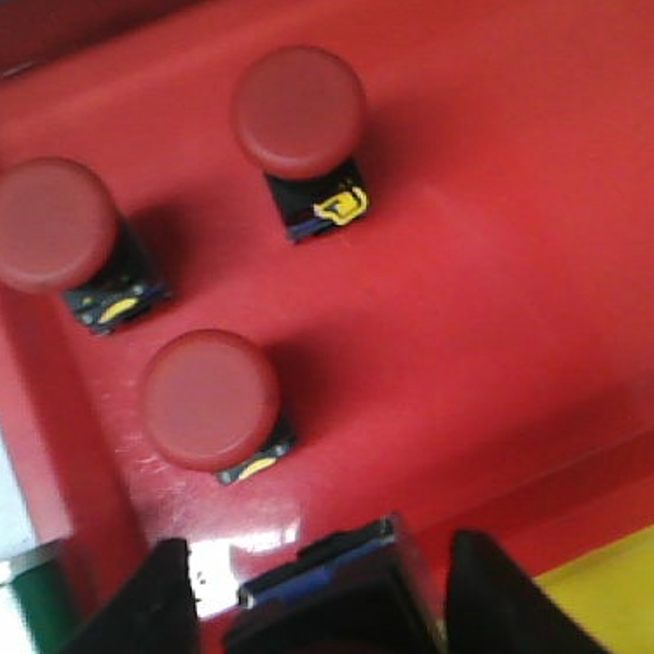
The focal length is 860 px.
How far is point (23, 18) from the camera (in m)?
0.29
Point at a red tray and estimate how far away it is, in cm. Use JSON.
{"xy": [600, 306], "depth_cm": 30.3}
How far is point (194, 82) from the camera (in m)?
0.32
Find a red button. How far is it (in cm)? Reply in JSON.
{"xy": [299, 114], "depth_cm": 23.7}
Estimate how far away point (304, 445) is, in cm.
29.8
